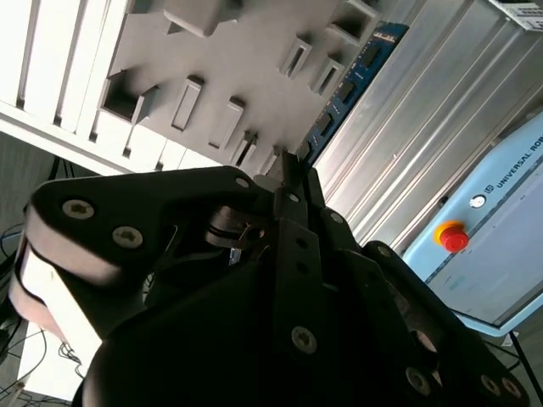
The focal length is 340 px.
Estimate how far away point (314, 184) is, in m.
0.15
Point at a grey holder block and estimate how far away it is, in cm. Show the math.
Position in the image: (193, 85)
Edges: (176, 127), (196, 77)
Size in the image = sqrt((196 - 176)^2 + (127 - 77)^2) = 54 px
True size ≈ 5.6 cm
Depth = focal length * true size / size in the image = 340 * 5.6 / 54 = 35.3 cm
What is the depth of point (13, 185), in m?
1.33
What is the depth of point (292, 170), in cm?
15.2
